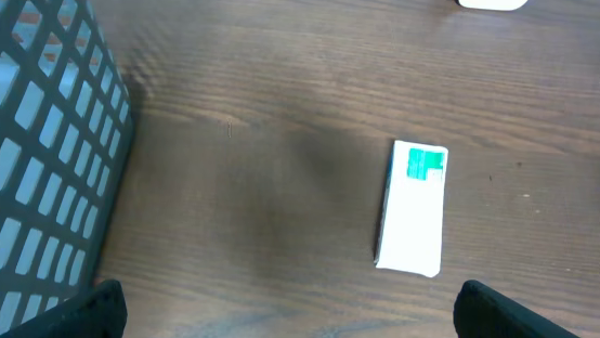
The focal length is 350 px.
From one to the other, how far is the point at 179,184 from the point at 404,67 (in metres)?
0.286

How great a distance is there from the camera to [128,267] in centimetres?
30.7

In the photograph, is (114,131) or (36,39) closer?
(36,39)

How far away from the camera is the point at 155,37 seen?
41.7 centimetres

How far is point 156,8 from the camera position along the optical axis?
1.431 feet

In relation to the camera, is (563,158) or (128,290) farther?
(563,158)

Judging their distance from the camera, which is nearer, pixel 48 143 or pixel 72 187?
pixel 48 143

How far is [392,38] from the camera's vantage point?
1.429ft

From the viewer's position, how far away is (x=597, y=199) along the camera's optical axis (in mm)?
362

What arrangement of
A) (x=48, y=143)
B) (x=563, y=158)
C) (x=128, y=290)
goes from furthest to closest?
(x=563, y=158)
(x=128, y=290)
(x=48, y=143)

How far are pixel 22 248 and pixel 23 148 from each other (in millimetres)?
58

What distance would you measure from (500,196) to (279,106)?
0.245 metres

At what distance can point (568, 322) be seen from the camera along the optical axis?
312mm

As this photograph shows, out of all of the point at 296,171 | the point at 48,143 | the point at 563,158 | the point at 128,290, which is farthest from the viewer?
the point at 563,158

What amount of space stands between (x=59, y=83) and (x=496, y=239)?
0.380 meters

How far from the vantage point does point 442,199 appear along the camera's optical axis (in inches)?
12.55

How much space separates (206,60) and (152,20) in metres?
0.095

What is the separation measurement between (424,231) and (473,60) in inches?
9.55

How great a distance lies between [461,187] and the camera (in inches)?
14.13

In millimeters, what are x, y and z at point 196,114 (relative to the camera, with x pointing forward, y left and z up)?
(376, 111, 59)

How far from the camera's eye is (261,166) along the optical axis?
35.6 cm

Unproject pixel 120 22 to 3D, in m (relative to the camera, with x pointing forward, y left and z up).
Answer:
(0.424, 0.219, 0.180)

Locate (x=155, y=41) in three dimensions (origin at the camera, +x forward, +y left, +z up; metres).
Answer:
(0.414, 0.172, 0.151)
